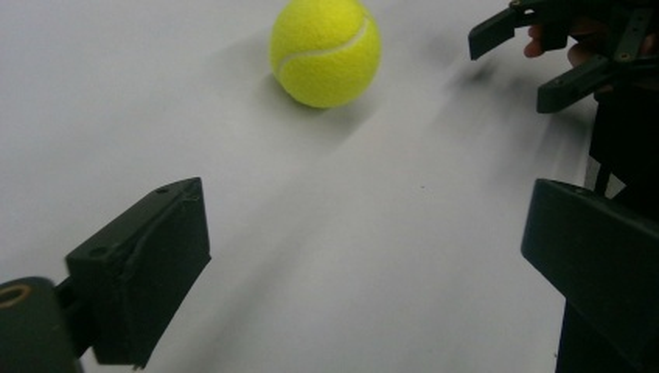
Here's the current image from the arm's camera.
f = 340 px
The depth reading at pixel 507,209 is 235 mm.
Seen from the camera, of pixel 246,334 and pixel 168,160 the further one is pixel 168,160.
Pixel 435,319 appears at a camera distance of 178 mm.
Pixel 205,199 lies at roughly 171 mm from the camera.
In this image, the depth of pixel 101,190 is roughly 158 mm.
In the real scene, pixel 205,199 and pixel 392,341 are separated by 117 mm, point to point.
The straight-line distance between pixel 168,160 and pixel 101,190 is 33 mm.
